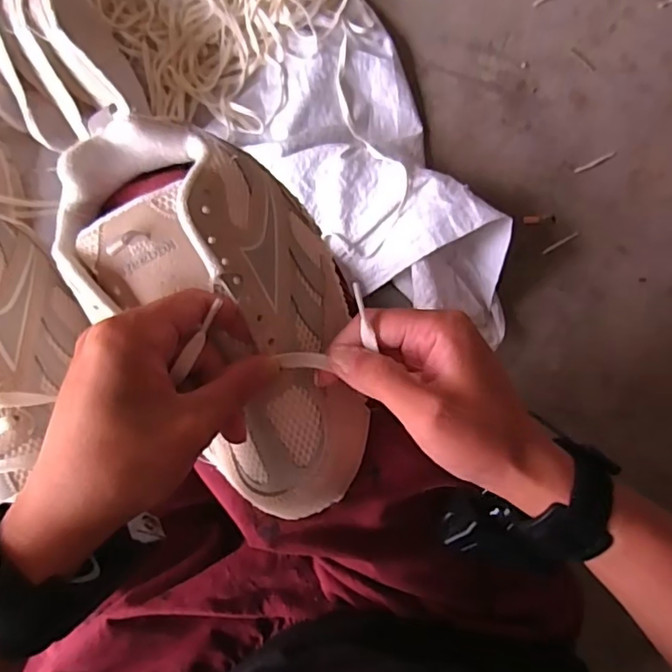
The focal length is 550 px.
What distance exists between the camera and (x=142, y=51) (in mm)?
784

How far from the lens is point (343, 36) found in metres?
0.791

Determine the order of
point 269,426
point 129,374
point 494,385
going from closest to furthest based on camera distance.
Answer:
point 129,374
point 494,385
point 269,426

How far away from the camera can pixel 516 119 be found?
85.2 cm

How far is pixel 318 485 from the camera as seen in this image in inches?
12.59

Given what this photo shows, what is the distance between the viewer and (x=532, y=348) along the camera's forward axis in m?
0.866

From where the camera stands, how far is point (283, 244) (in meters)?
0.308

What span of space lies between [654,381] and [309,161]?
2.126ft

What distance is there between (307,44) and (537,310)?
1.702ft

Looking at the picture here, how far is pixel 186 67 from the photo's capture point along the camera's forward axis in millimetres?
788

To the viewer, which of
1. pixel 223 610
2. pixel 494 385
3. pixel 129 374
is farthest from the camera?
pixel 223 610

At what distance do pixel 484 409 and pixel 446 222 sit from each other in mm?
532

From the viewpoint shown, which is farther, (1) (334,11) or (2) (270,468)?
(1) (334,11)

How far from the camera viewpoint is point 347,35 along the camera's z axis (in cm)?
79.3

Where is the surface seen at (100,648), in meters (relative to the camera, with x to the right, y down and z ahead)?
(-0.151, 0.200, 0.356)

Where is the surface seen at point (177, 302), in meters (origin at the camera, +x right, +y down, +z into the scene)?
(-0.076, -0.016, 0.267)

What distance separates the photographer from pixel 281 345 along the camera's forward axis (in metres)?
0.305

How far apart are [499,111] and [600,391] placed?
0.466m

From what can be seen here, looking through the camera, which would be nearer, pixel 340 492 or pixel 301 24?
pixel 340 492

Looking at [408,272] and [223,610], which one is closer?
[223,610]

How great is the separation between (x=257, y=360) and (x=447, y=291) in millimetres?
557

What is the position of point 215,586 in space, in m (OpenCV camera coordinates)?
(-0.079, 0.163, 0.361)

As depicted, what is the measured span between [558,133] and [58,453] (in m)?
0.852
